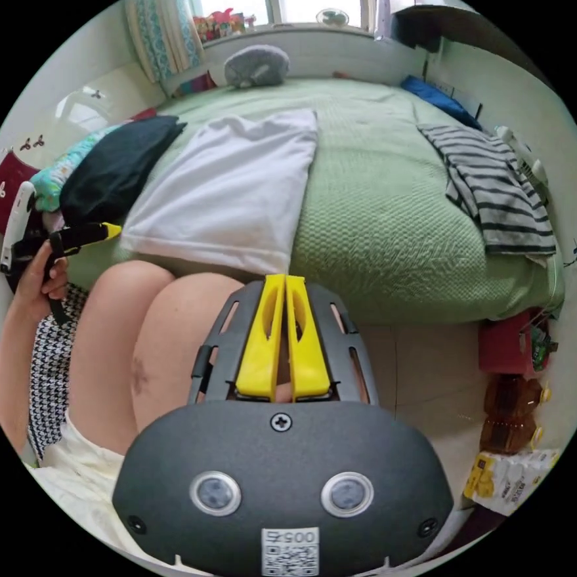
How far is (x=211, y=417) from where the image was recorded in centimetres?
4.5

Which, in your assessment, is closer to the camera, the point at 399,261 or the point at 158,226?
the point at 399,261

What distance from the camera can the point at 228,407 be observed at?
48 mm

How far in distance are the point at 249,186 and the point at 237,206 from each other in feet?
0.129

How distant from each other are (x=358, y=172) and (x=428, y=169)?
0.532ft

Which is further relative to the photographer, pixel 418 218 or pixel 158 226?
pixel 158 226

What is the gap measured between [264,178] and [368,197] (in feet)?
0.492

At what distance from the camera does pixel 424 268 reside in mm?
194

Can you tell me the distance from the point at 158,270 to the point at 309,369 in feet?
0.753

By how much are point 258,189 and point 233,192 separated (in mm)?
39

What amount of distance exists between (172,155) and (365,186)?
1.559 feet

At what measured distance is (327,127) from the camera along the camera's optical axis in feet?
0.955

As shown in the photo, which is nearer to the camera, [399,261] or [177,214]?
[399,261]

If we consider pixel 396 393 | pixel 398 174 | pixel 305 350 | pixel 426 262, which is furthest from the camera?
pixel 396 393

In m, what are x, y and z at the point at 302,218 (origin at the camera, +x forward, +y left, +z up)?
(0.213, -0.017, 0.085)

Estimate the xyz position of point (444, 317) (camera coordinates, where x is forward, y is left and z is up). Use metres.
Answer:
(0.223, -0.244, -0.048)

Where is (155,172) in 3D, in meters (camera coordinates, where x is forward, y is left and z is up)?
(0.324, 0.327, 0.280)

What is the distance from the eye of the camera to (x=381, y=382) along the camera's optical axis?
1.793 feet

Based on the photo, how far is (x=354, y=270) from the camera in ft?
0.678

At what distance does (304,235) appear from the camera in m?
0.210

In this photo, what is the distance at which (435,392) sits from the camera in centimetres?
49.7

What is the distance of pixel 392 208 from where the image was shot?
204 millimetres

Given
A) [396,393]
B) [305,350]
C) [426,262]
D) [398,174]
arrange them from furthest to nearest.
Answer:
1. [396,393]
2. [398,174]
3. [426,262]
4. [305,350]
